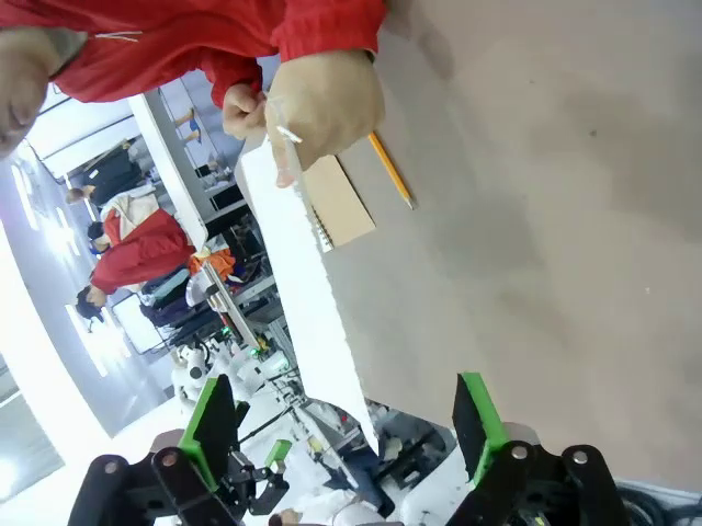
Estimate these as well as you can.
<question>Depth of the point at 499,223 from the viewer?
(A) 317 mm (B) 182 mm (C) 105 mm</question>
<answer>(A)</answer>
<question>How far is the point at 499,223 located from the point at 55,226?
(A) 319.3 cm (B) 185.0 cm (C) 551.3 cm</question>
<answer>(C)</answer>
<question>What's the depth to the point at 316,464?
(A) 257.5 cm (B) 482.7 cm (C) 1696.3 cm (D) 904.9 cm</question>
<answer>(A)</answer>
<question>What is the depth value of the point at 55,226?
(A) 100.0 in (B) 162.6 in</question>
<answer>(B)</answer>
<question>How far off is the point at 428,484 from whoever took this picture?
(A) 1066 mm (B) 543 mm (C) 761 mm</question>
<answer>(C)</answer>
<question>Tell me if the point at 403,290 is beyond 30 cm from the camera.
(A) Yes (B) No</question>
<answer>(A)</answer>
